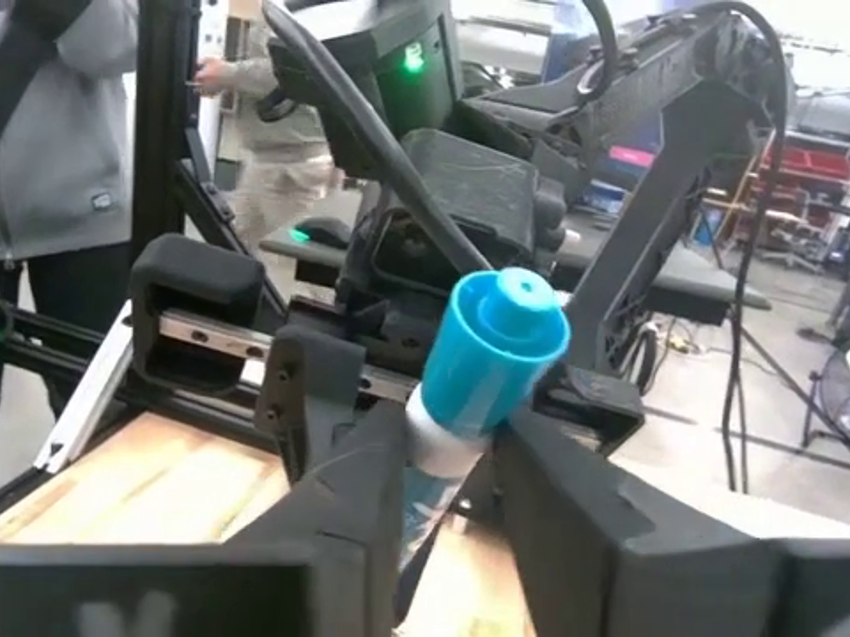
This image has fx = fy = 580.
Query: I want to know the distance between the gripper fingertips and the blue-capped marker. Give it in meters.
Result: 0.031 meters
